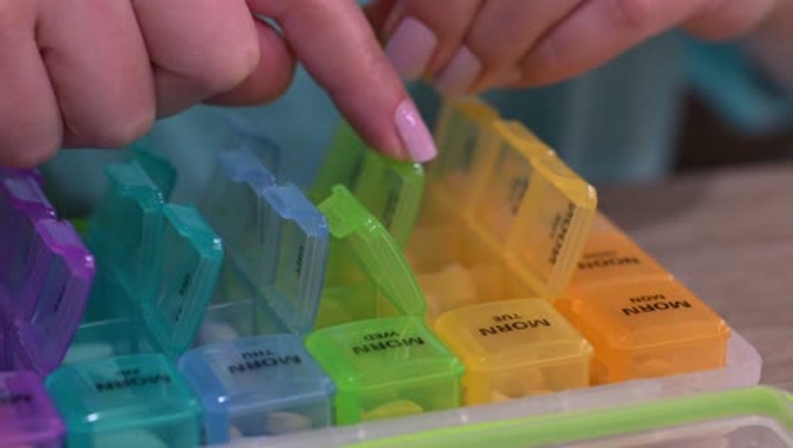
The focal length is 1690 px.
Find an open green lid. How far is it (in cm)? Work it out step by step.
Location: (363, 267)
Edges: (334, 187), (383, 316)
Apparent span = √((383 - 334)² + (316 - 187)²) = 138 px
Real span ≈ 2.8 cm
Depth = focal length · real span / apparent span = 1690 · 2.8 / 138 = 34.3 cm
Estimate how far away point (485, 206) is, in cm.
38.7
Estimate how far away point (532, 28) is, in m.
0.39
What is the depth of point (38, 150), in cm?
34.0
